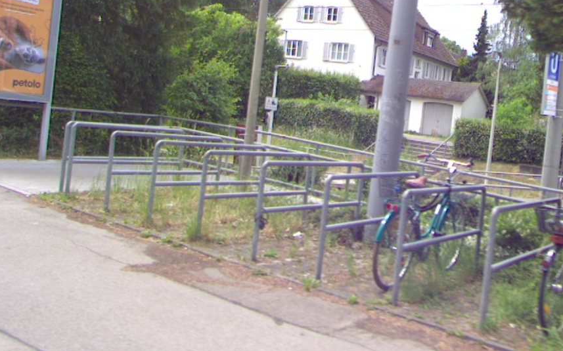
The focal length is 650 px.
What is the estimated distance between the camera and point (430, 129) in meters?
43.3

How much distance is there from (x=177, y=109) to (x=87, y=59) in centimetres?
300

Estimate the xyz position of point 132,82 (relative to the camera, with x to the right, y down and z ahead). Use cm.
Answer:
(-275, -171, 1252)

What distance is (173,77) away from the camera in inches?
519

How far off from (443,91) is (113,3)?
34.4 m

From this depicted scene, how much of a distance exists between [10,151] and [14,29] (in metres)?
2.09

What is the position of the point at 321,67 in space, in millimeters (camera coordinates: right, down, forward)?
(3142, -8081, 49649)

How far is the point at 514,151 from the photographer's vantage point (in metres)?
25.1

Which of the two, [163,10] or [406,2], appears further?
[163,10]

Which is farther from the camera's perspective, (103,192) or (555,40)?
(103,192)

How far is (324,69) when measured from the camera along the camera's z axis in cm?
4949

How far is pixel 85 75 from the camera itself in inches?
469

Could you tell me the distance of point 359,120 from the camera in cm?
2980

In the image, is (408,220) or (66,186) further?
(66,186)

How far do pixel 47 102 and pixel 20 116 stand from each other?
1432mm

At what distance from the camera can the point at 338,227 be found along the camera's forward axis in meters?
7.39

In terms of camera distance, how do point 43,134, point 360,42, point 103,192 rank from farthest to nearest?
1. point 360,42
2. point 43,134
3. point 103,192

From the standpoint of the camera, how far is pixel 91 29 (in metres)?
11.9

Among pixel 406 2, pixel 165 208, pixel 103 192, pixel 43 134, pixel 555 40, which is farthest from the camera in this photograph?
pixel 43 134

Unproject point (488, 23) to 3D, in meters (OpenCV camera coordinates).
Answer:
(20.90, -14.79, 62.46)

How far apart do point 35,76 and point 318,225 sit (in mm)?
5771

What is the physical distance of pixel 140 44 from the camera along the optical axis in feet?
44.7

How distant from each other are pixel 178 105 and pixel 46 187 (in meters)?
5.50
